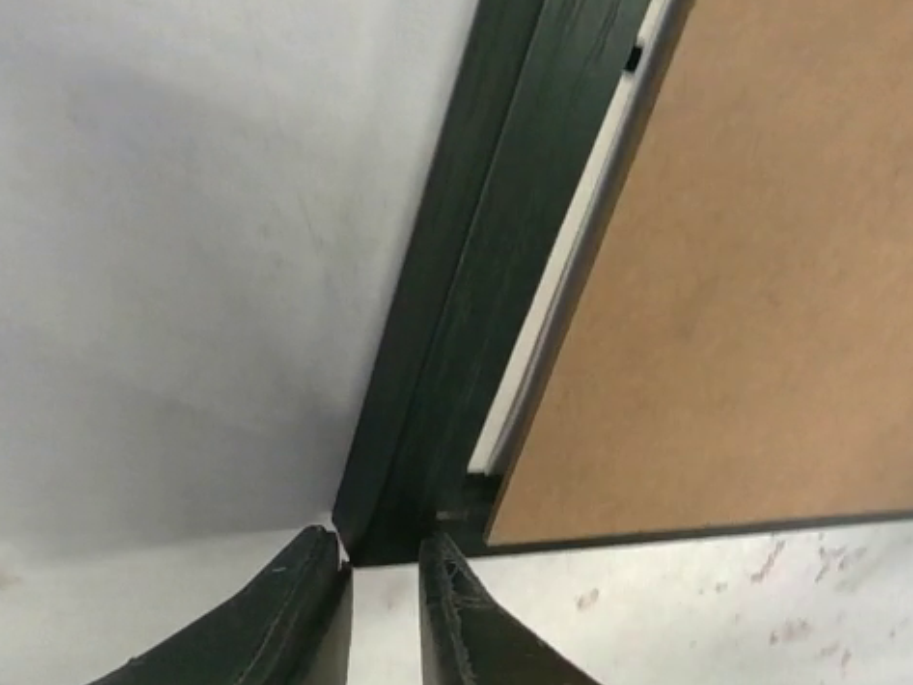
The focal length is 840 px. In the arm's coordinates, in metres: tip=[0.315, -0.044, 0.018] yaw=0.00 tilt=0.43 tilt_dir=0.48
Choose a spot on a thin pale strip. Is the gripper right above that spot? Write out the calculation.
Thin pale strip: pixel (549, 288)
Going straight down, the gripper lands at: (371, 532)
Error right in the picture ≈ 0.032 m
Error up in the picture ≈ 0.043 m
Picture right, in the arm's axes = (cos(yaw), sin(yaw)) = (cos(0.00), sin(0.00)) = (1.000, 0.000)
Picture up, in the arm's axes = (-sin(yaw), cos(yaw)) = (0.000, 1.000)
Move = error right × picture right + error up × picture up = 0.032 × (1.000, 0.000) + 0.043 × (0.000, 1.000) = (0.032, 0.043) m
New position = tip + move = (0.315, -0.044) + (0.032, 0.043) = (0.347, -0.001) m
Length of the move = √(0.032² + 0.043²) = 0.054 m
Lined up (within 0.02 m)? 0.054 ≥ 0.02, so no
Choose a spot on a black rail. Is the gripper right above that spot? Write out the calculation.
Black rail: pixel (442, 363)
Going straight down, the gripper lands at: (371, 532)
Error right in the picture ≈ 0.014 m
Error up in the picture ≈ 0.033 m
Picture right, in the arm's axes = (cos(yaw), sin(yaw)) = (cos(0.00), sin(0.00)) = (1.000, 0.000)
Picture up, in the arm's axes = (-sin(yaw), cos(yaw)) = (0.000, 1.000)
Move = error right × picture right + error up × picture up = 0.014 × (1.000, 0.000) + 0.033 × (0.000, 1.000) = (0.014, 0.033) m
New position = tip + move = (0.315, -0.044) + (0.014, 0.033) = (0.329, -0.011) m
Length of the move = √(0.014² + 0.033²) = 0.036 m
Lined up (within 0.02 m)? 0.036 ≥ 0.02, so no
